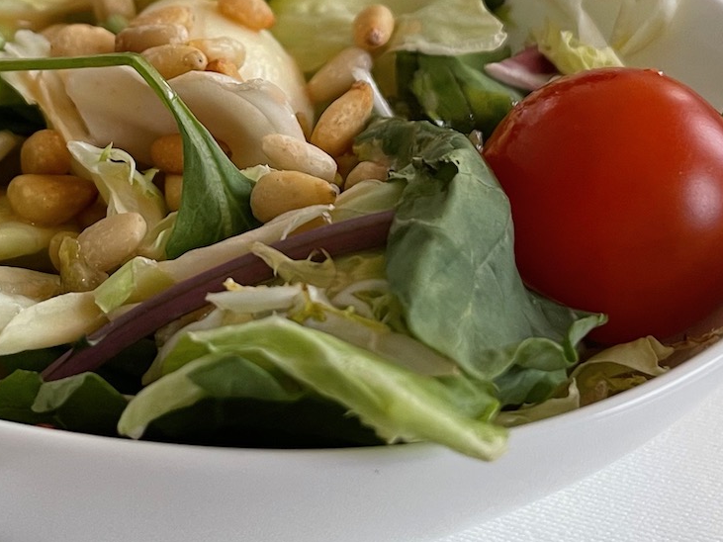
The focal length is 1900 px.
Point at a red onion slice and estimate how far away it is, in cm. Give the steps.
Pixel: (211, 281)
Edge pixels: (41, 372), (389, 210)
Span in the image = sqrt((389 - 41)**2 + (372 - 210)**2) = 384 px
Physical span ~ 4.3 cm
Distance = focal length * physical span / span in the image = 1900 * 4.3 / 384 = 21.3 cm
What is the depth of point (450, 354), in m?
0.199
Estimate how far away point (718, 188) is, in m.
0.223
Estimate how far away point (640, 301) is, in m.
0.222
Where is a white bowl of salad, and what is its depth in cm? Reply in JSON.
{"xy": [211, 212], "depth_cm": 22.8}
